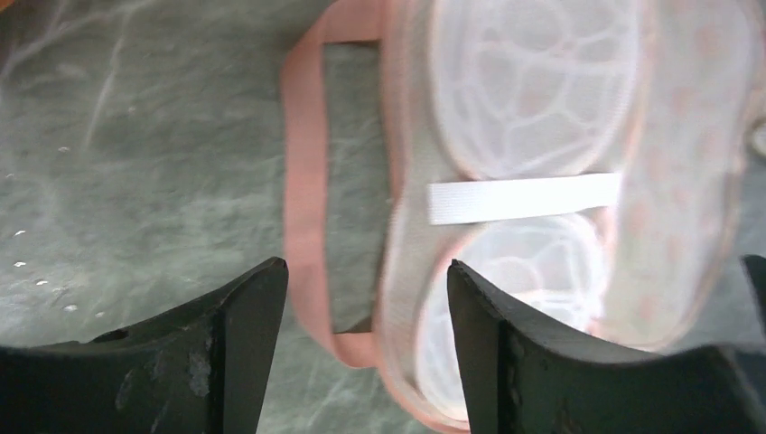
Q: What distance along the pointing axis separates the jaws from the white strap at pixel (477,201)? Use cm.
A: Approx. 6.2 centimeters.
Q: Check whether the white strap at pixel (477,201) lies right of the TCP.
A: Yes
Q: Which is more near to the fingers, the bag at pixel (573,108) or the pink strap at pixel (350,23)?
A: I'd say the pink strap.
